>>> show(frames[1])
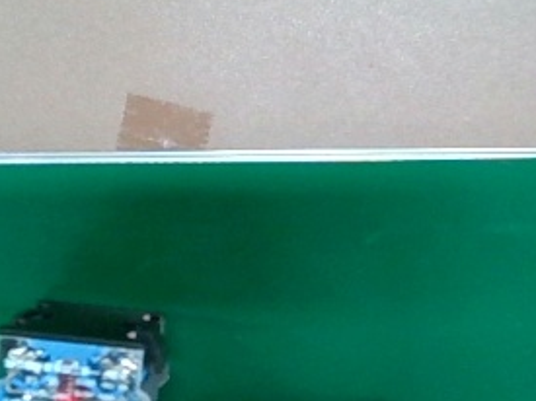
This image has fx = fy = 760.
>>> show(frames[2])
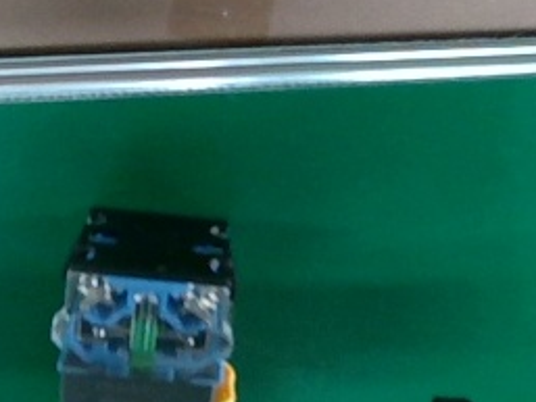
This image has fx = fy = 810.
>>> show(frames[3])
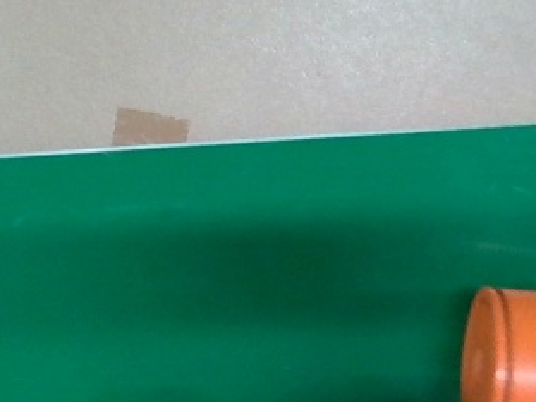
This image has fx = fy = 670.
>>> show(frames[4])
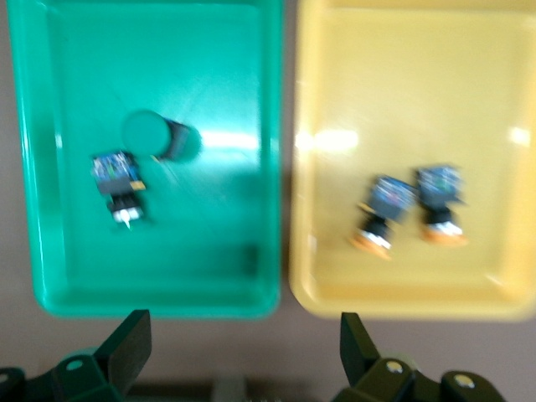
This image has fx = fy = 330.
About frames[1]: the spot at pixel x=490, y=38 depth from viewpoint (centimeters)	24.2
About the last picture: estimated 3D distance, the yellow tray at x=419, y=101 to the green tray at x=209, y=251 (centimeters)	27.0
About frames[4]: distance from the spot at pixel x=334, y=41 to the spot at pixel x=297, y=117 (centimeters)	8.3
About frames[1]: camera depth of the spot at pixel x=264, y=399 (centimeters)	18.8
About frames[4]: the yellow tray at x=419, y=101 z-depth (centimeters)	33.1
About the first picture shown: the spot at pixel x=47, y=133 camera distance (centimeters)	25.4
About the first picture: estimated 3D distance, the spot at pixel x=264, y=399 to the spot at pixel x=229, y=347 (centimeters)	1.6
